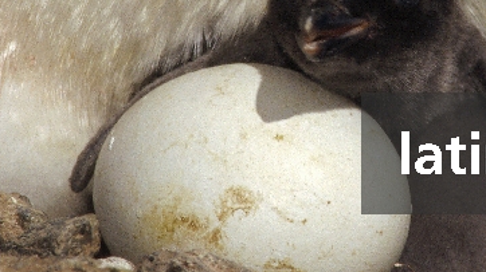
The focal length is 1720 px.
what depth is the penguin chick at (x=360, y=14) at
(Unit: cm) 39.7
Tell me how far it is between the penguin chick at (x=360, y=14) and the spot at pixel (x=359, y=229). (Unit: cm) 4.9
Is the spot at pixel (x=152, y=42) less than 20 cm away from where the picture was taken? no
In this picture, how far from the camera is the white egg at (x=250, y=177) in cm? 38.3
